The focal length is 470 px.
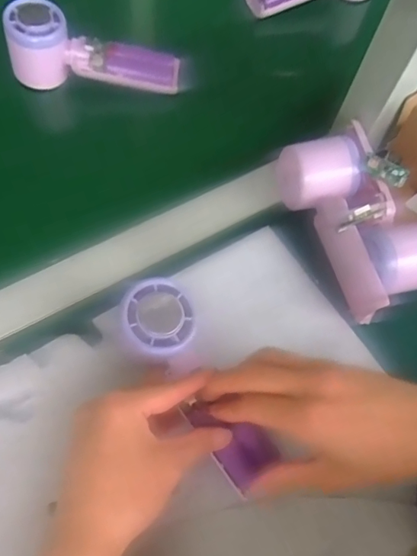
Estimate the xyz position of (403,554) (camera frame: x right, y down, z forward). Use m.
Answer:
(0.132, 0.187, 0.296)

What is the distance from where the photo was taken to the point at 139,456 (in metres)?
0.26

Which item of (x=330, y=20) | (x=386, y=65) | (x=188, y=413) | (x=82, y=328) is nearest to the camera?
(x=188, y=413)

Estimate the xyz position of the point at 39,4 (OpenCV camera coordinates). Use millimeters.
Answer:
(-158, -247, 473)

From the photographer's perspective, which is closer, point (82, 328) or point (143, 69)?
point (82, 328)

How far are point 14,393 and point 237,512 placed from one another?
18.2cm

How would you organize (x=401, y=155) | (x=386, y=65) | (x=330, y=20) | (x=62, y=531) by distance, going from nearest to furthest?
1. (x=62, y=531)
2. (x=386, y=65)
3. (x=401, y=155)
4. (x=330, y=20)

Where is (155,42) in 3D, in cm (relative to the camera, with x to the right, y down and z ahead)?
(-8.1, -34.0, 76.0)

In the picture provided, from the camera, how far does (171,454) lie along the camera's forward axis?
267 millimetres

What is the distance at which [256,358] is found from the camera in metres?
0.30

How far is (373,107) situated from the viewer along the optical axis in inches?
17.43

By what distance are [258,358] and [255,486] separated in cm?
8.2

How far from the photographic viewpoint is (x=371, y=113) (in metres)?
0.45

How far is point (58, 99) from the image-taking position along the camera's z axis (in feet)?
1.73

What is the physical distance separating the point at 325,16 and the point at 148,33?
0.856 feet

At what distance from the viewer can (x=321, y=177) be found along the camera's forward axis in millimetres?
433

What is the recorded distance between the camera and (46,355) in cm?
34.7

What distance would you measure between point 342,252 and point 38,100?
0.35 meters

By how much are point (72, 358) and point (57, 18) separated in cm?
32.5

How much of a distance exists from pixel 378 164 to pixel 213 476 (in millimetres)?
286

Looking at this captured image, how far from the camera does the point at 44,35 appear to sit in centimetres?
46.8

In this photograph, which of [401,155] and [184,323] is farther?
[401,155]

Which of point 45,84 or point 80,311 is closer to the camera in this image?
point 80,311
